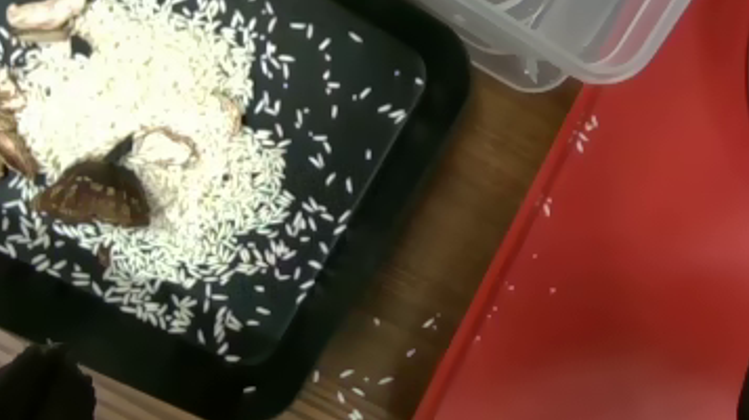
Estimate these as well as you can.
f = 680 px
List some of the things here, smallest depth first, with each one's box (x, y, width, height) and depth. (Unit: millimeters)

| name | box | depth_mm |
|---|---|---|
| dried mushroom | [34, 139, 117, 88] | 269 |
| dried mushroom | [132, 128, 65, 38] | 287 |

